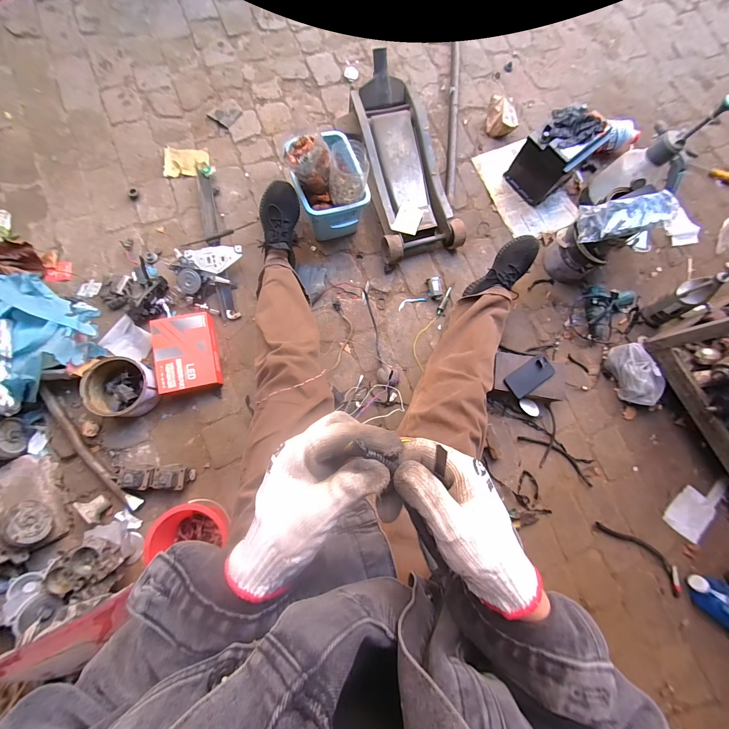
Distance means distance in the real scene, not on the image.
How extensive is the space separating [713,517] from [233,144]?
1921 millimetres

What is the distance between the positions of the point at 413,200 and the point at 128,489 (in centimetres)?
113.4

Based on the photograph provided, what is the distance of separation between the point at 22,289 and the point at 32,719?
3.330ft

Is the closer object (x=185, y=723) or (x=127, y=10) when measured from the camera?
(x=185, y=723)

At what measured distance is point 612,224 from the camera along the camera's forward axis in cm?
82.3

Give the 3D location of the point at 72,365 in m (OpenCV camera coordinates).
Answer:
(-0.758, 0.004, 0.808)

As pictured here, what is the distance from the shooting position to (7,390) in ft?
2.50

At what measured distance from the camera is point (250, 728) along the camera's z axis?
140mm

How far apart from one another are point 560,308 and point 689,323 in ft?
1.13

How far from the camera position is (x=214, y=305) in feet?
3.07

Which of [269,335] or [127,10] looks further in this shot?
[127,10]

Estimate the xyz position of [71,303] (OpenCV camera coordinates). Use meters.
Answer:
(-0.834, -0.175, 0.886)

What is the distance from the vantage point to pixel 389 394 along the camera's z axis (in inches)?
36.27

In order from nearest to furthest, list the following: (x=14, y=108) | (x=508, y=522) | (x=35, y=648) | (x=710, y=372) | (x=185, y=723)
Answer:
1. (x=185, y=723)
2. (x=508, y=522)
3. (x=35, y=648)
4. (x=710, y=372)
5. (x=14, y=108)

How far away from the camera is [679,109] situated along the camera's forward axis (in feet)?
3.62

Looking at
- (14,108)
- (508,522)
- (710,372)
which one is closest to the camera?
(508,522)

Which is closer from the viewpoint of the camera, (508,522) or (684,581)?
(508,522)

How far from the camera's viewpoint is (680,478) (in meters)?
0.96

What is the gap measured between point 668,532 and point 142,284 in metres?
1.74

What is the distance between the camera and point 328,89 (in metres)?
1.10

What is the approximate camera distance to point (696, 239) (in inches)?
40.63

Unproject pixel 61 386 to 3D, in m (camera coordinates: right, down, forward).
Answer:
(-0.809, 0.058, 0.830)

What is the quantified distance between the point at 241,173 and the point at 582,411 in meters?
1.33
